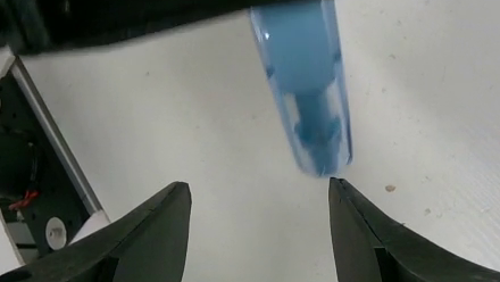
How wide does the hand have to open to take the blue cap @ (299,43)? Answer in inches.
0.9 in.
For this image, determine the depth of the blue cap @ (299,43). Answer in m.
0.136 m.
